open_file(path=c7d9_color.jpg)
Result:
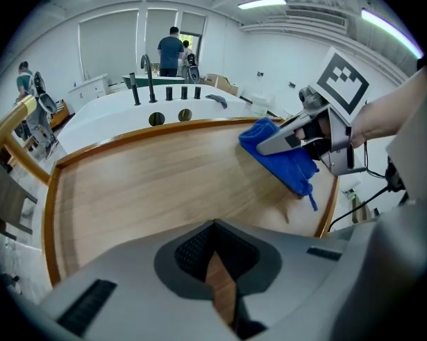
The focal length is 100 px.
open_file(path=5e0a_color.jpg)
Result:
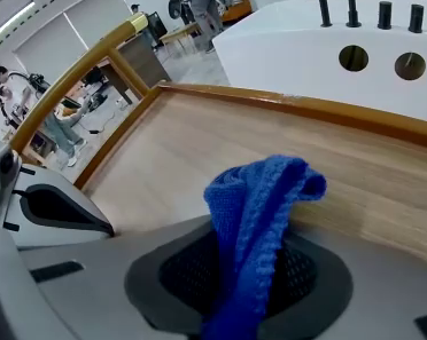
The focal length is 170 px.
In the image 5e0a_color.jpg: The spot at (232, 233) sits 87mm from the camera.
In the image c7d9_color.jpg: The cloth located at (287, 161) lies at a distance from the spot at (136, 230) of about 231mm.
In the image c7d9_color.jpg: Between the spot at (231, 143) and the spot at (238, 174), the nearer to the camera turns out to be the spot at (238, 174).
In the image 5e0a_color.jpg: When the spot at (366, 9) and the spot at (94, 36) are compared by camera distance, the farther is the spot at (94, 36).
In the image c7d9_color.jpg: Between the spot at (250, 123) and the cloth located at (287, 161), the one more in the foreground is the cloth located at (287, 161).
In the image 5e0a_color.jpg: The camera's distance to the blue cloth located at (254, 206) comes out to 81mm.
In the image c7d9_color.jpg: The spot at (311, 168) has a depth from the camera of 134mm.
